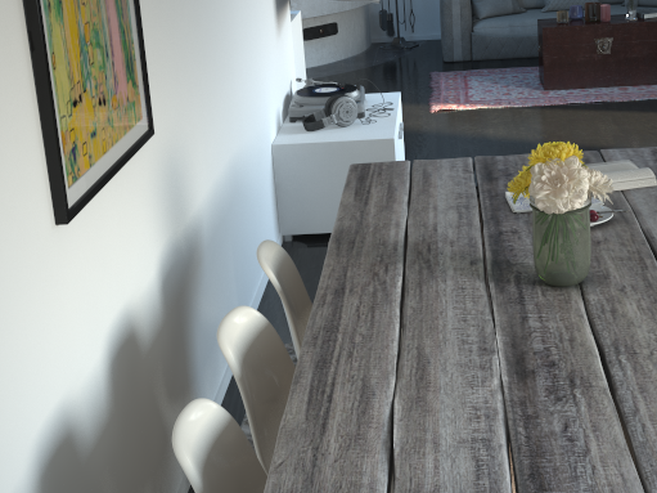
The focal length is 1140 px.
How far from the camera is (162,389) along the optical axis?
3.41 meters

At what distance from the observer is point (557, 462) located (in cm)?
209

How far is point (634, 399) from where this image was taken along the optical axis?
229cm

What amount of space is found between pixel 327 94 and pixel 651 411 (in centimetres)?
400

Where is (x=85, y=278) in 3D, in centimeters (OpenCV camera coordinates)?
(-57, 7, 275)

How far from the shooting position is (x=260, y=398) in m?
2.86

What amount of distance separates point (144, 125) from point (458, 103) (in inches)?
213

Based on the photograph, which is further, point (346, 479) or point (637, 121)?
point (637, 121)

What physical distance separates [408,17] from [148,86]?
816 cm

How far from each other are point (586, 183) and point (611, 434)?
2.40 ft

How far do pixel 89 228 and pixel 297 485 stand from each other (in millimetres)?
978

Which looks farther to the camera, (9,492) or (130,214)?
(130,214)

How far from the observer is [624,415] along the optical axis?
2240 millimetres

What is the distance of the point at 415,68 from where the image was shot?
9781mm

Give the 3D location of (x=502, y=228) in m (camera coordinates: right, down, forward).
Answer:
(0.51, -0.05, 3.32)

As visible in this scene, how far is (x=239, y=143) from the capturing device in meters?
4.77

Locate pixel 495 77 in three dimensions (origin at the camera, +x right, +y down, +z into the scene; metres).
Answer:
(1.36, -1.37, 9.17)

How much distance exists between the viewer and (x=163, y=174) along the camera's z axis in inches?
138

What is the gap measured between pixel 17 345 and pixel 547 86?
678 centimetres

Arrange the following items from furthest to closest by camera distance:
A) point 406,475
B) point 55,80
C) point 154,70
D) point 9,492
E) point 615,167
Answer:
point 615,167 → point 154,70 → point 55,80 → point 9,492 → point 406,475

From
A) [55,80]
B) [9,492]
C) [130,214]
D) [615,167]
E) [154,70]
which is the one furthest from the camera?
[615,167]

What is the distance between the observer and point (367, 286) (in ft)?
9.79

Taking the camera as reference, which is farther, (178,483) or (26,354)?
(178,483)
